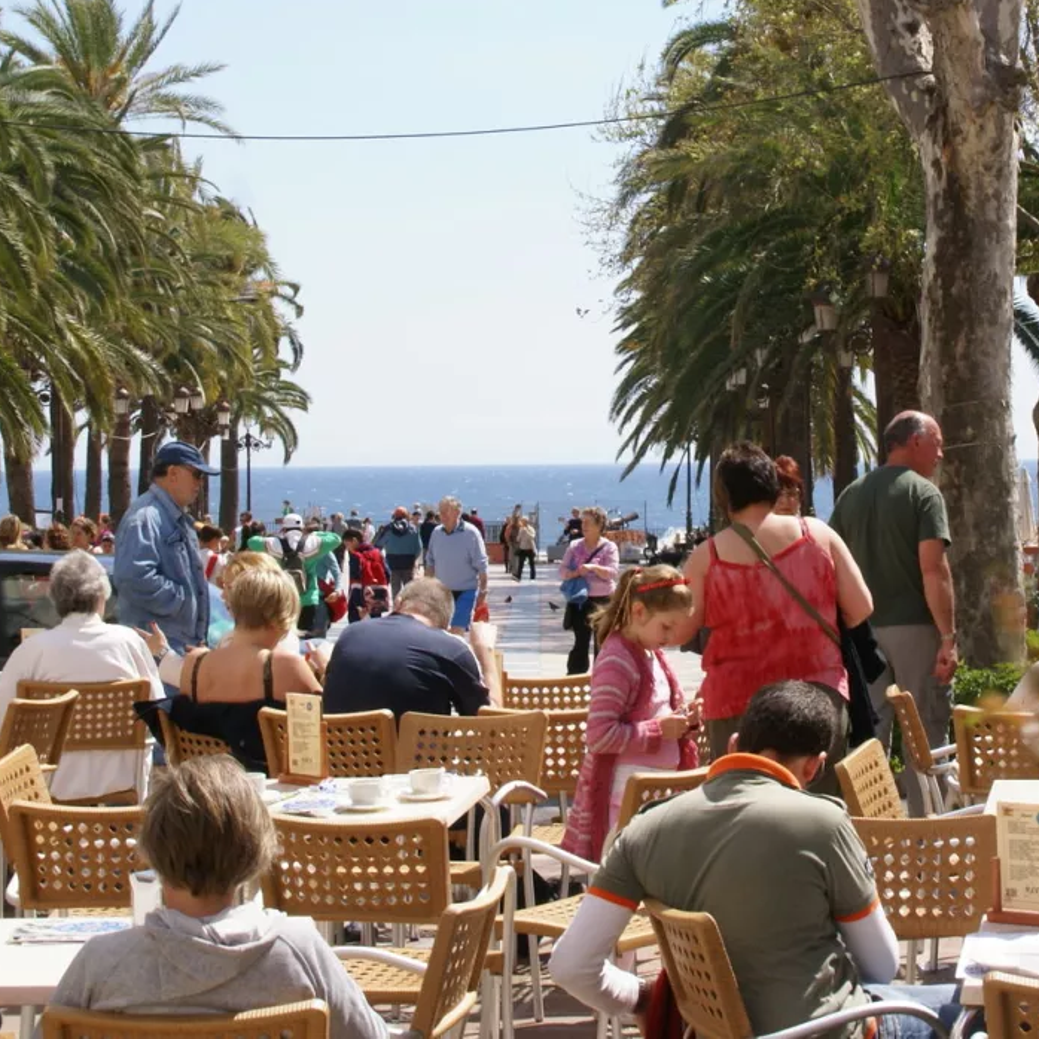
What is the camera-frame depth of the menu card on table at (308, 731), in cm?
794.9
